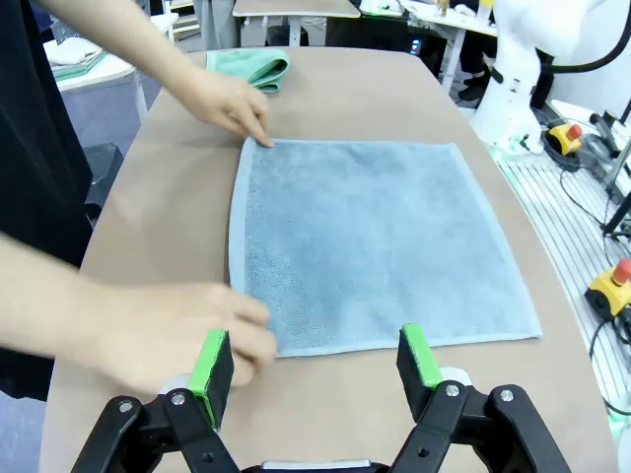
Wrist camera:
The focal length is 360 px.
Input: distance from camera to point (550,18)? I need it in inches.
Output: 19.6 inches
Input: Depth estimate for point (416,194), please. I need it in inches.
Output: 18.6 inches
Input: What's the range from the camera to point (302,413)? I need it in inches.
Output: 11.3 inches
